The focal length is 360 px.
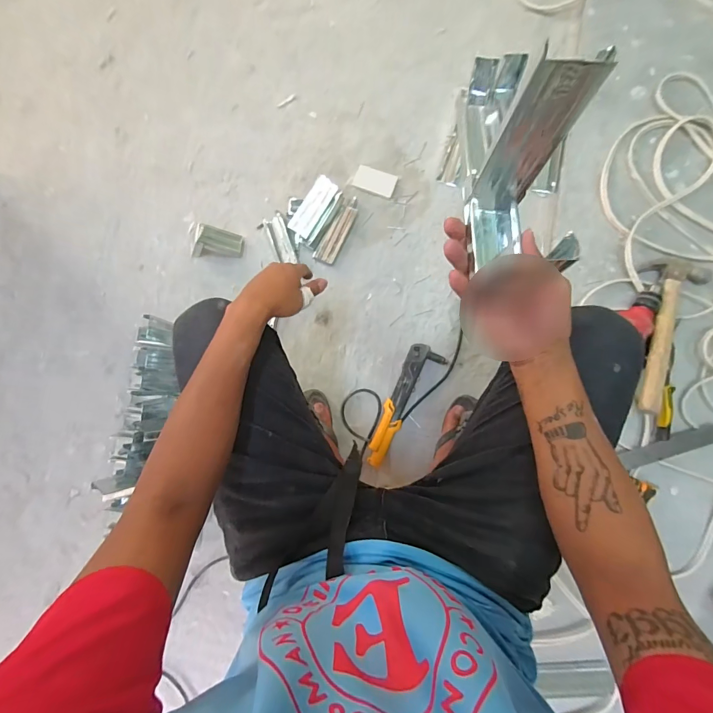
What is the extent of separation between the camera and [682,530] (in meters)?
0.673

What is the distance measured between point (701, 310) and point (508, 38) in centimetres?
74.1

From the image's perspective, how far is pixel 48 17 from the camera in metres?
0.952

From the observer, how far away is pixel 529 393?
37.3 cm

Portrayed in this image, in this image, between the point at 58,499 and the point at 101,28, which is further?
the point at 101,28

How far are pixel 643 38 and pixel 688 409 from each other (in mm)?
752

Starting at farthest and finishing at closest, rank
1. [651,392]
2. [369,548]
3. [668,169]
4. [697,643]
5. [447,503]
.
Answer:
[668,169] → [651,392] → [447,503] → [369,548] → [697,643]

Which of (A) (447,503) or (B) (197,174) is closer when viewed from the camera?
(A) (447,503)

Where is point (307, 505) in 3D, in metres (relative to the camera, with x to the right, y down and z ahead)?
(-0.067, 0.203, 0.490)

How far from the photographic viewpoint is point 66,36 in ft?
3.041

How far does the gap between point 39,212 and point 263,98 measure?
23.02 inches

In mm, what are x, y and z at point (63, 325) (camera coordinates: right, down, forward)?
(-685, -73, 837)

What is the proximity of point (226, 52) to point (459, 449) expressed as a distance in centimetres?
102.8

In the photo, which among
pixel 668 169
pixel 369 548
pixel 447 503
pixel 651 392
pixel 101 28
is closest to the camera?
pixel 369 548

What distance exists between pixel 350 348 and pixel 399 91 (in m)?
0.581

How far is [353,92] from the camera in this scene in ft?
2.699

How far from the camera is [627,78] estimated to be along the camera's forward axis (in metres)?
0.724

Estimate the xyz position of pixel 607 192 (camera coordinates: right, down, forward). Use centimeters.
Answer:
(51.4, -33.6, 73.3)

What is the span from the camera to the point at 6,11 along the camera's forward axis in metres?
0.969

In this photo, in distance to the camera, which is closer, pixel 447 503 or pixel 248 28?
pixel 447 503

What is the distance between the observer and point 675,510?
26.65 inches

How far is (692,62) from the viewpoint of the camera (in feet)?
2.365

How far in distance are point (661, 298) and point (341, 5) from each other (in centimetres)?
96.0
